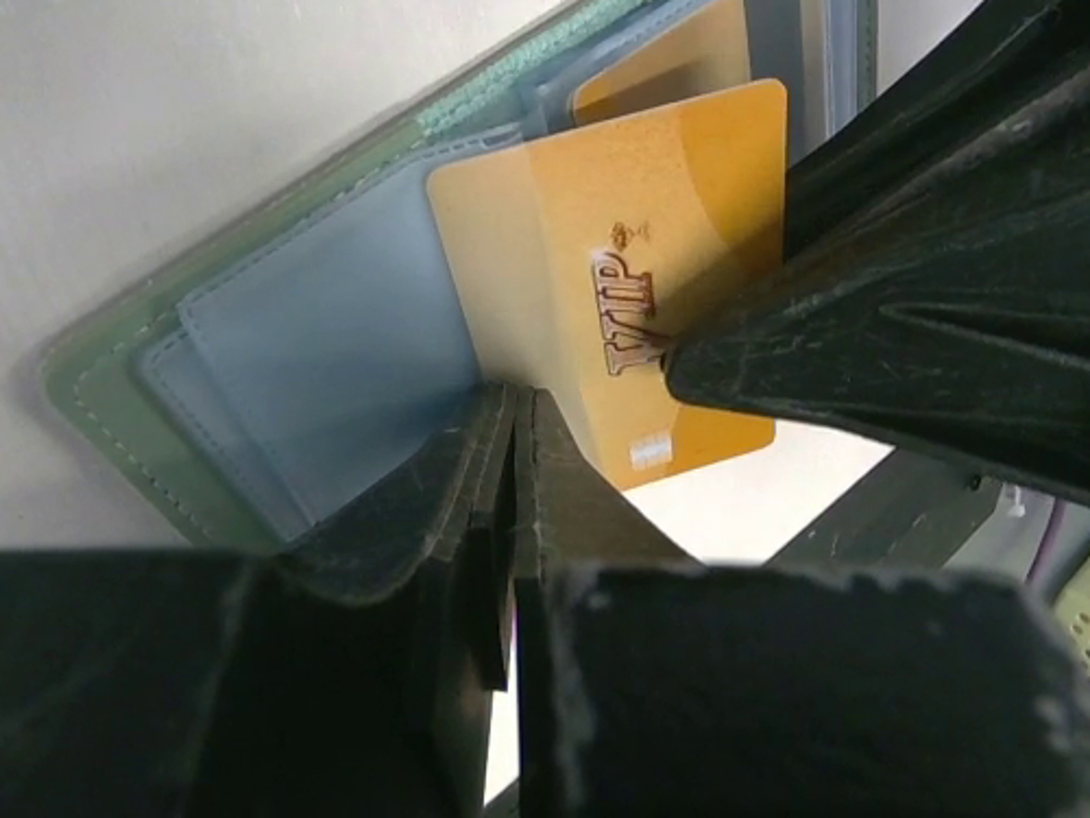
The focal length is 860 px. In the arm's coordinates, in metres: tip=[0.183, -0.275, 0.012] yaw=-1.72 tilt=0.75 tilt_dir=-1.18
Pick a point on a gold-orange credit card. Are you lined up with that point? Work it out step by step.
Gold-orange credit card: pixel (596, 238)
Spot straight below the gripper: (492, 379)
Error right in the picture ≈ 0.010 m
Error up in the picture ≈ 0.031 m
Picture right, in the arm's axes = (cos(yaw), sin(yaw)) = (cos(-1.72), sin(-1.72)) = (-0.149, -0.989)
Picture up, in the arm's axes = (-sin(yaw), cos(yaw)) = (0.989, -0.149)
Move = error right × picture right + error up × picture up = 0.010 × (-0.149, -0.989) + 0.031 × (0.989, -0.149) = (0.029, -0.015) m
New position = tip + move = (0.183, -0.275) + (0.029, -0.015) = (0.212, -0.290) m
Length of the move = √(0.029² + (-0.015)²) = 0.033 m
Lined up (within 0.02 m)? 0.033 ≥ 0.02, so no
